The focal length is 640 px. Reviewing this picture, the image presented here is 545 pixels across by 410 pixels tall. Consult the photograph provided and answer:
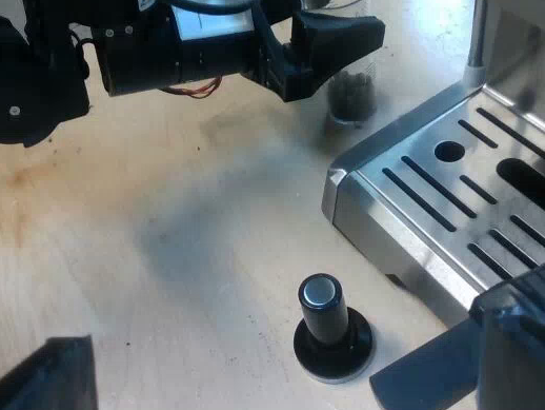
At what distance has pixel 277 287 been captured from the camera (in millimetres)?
444

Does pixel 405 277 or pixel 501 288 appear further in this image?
pixel 405 277

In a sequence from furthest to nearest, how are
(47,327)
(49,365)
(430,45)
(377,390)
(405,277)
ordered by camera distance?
(430,45), (47,327), (405,277), (377,390), (49,365)

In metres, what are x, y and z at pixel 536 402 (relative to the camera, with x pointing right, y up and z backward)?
(0.037, -0.028, -0.090)

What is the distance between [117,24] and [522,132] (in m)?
0.258

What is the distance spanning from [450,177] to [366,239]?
66mm

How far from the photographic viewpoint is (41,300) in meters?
0.480

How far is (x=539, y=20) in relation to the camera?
0.716 feet

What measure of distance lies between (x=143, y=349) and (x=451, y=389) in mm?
265

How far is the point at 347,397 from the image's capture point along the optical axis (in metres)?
0.385

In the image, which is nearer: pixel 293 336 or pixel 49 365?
pixel 49 365

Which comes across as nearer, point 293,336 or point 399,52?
point 293,336

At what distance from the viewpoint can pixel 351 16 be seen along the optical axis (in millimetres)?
449

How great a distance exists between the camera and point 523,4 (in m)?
0.221

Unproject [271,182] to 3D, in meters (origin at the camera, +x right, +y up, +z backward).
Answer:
(0.000, 0.017, -0.506)

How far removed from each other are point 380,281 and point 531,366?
34.2 cm

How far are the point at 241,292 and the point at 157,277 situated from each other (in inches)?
2.65

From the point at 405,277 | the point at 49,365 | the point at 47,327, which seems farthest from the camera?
the point at 47,327

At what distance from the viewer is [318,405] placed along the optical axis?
0.386 m

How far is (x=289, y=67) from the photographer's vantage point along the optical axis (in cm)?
40.6

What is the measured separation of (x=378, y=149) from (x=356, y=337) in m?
0.126

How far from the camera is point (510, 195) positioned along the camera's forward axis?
0.385m

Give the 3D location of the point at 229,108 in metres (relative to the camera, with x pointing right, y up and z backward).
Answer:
(-0.038, 0.086, -0.572)
